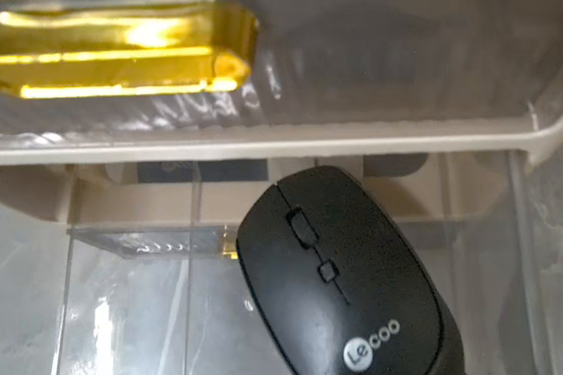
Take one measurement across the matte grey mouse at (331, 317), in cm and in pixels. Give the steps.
True size ≈ 5.7 cm
Endpoints: (279, 349), (421, 264)
Size in pixels = √((421 - 279)² + (349 - 264)²) = 165 px
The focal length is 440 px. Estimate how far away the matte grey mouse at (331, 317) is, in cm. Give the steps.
Distance = focal length · true size / size in pixels = 440 · 5.7 / 165 = 15.2 cm
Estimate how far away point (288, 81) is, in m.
0.10
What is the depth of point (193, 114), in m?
0.11
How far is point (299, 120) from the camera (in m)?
0.12
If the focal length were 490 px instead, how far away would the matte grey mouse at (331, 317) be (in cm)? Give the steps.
Distance = focal length · true size / size in pixels = 490 · 5.7 / 165 = 16.9 cm
